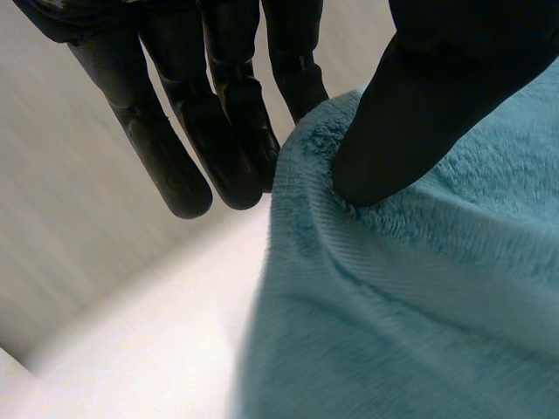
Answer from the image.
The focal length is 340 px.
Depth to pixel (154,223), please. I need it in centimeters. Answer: Looks like 54.6 cm.
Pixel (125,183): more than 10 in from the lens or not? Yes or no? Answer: yes
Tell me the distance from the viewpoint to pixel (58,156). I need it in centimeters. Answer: Roughly 48.3 cm from the viewpoint.
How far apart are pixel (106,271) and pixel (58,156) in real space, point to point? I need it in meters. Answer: approx 0.186 m
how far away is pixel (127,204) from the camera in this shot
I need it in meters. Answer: I'd estimate 0.527 m.
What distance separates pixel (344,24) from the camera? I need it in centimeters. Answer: Its depth is about 57.5 cm.
